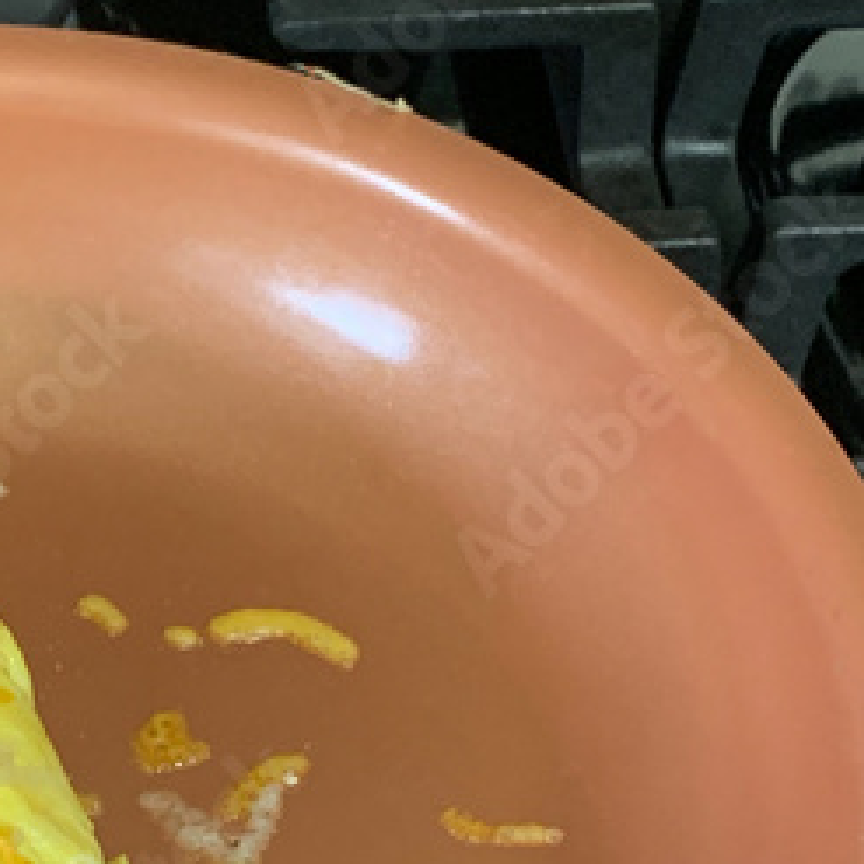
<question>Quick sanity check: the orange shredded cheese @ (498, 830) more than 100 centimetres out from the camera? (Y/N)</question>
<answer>N</answer>
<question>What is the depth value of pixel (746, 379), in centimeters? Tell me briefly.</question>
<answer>Somewhere near 47.8 centimetres.</answer>
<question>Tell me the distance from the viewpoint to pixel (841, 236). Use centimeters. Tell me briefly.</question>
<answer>I'd estimate 49.1 centimetres.</answer>
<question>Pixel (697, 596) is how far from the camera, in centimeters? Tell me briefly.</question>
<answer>Approximately 48.3 centimetres.</answer>
